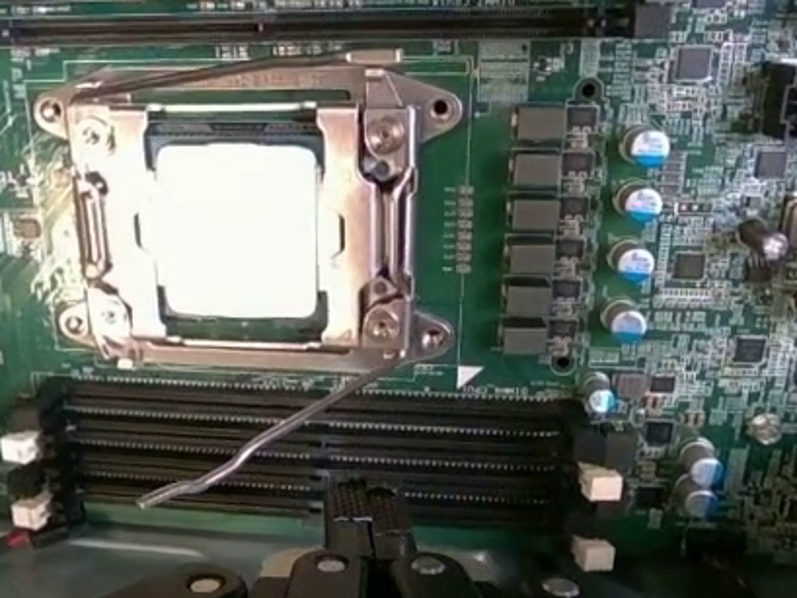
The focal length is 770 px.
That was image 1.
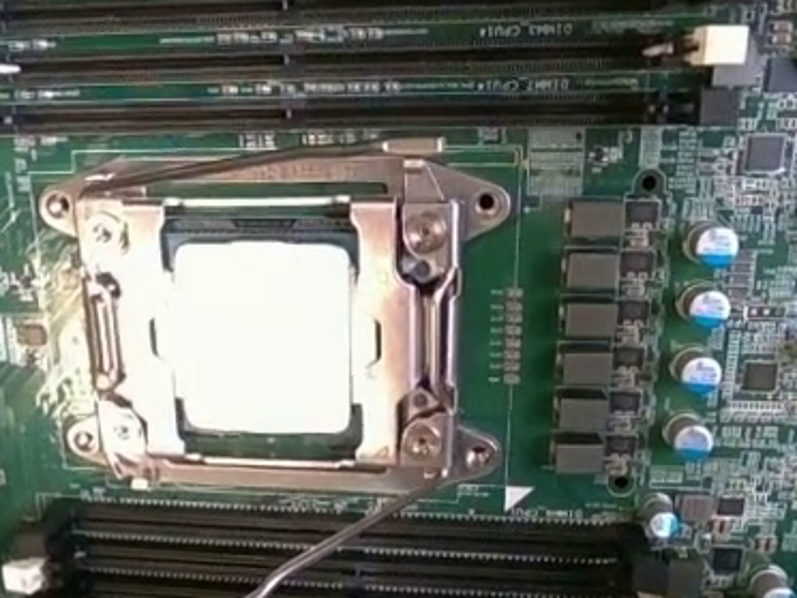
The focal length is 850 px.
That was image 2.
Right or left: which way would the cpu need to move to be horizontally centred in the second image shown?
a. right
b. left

a. right

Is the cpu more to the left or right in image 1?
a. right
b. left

b. left

